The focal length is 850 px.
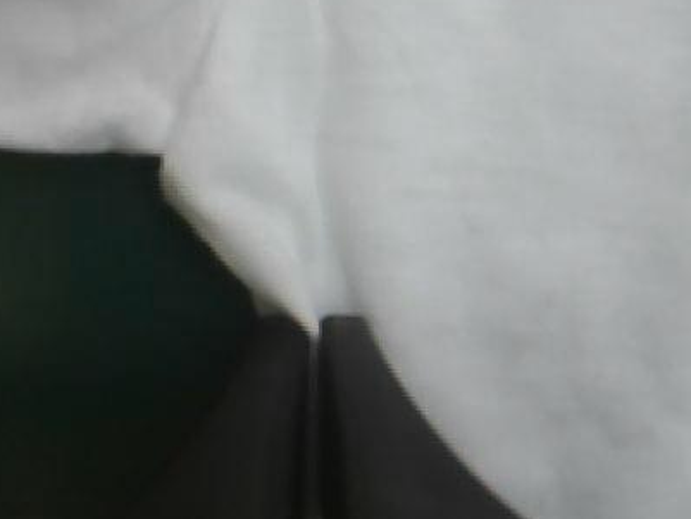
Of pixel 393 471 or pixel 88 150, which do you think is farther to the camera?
pixel 88 150

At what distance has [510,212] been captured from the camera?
0.403 ft

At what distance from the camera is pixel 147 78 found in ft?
0.365

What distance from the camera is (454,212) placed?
0.121 metres

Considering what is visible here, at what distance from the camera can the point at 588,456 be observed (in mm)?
128

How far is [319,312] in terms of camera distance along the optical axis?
11.9cm

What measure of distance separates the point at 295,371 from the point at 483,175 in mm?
41

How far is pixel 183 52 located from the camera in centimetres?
11.2

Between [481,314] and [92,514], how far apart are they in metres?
0.060

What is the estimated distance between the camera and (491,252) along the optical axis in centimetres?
12.3

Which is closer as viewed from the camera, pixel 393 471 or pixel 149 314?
pixel 393 471

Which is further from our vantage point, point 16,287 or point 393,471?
point 16,287

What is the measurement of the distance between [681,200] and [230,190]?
6.5 cm

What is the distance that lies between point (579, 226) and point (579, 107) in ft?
0.056

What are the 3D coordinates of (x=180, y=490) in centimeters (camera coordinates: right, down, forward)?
(-1.5, 2.0, 7.8)

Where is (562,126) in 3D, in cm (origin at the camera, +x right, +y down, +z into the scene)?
(3.1, -1.9, 12.3)

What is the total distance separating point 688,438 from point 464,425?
0.107 ft

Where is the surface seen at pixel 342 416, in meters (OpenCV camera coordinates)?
(0.000, 0.016, 0.092)

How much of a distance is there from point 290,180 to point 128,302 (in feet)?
0.090

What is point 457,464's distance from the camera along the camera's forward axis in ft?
0.277

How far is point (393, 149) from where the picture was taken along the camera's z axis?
11.9cm
